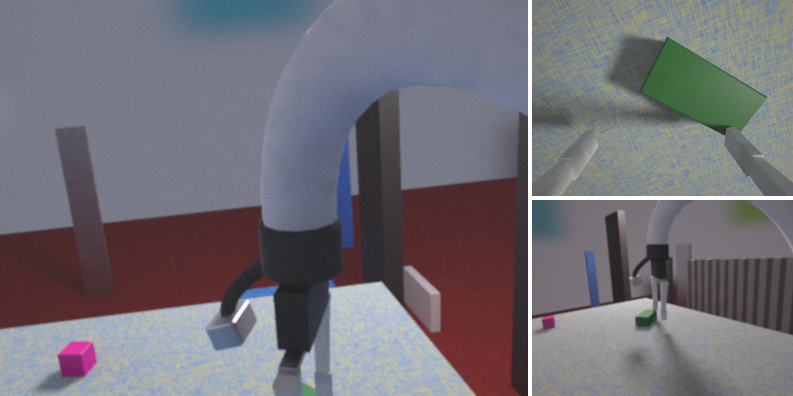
How far do you reckon the block @ (x=700, y=89) is from the spot at (x=545, y=71) in inches? 5.3 inches
The spot at (x=621, y=183) vs the spot at (x=622, y=27): is the first one farther from the camera? Yes
Camera distance of the block @ (x=700, y=89) in inches? 4.0 inches
Not the pixel distance, the real one: how far is the spot at (x=594, y=187) from the spot at (x=699, y=21) in inches? 8.2 inches
Figure out whether the spot at (x=622, y=118) or the spot at (x=594, y=187) is nearer the camera. The spot at (x=622, y=118)
Distance from the spot at (x=622, y=27) to the spot at (x=622, y=118) in inches? 3.3 inches
